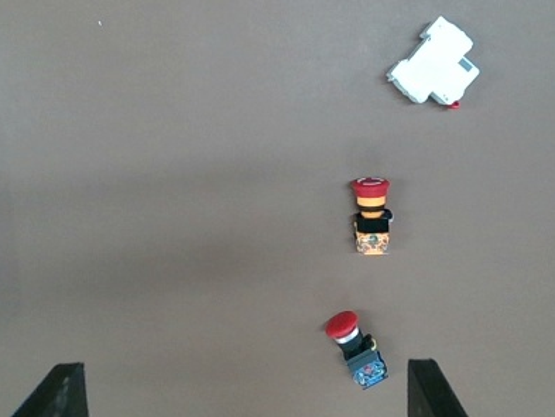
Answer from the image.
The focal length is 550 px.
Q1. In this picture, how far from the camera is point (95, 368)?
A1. It's about 642 millimetres away.

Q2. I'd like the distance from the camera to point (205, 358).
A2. 634 millimetres or so.

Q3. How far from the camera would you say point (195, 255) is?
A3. 609 millimetres, roughly.

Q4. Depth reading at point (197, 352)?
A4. Estimated at 633 millimetres.

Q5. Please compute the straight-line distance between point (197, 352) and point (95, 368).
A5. approx 121 millimetres

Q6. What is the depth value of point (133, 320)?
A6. 628 millimetres or so.

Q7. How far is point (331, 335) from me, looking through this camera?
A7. Roughly 593 millimetres.

